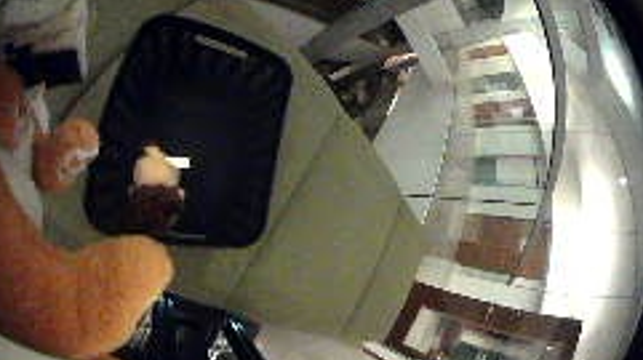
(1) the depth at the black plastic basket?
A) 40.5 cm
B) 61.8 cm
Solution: A
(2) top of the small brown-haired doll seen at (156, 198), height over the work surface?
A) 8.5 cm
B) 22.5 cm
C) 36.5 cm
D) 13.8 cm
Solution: D
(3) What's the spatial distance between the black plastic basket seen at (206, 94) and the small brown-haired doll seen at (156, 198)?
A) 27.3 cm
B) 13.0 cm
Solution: A
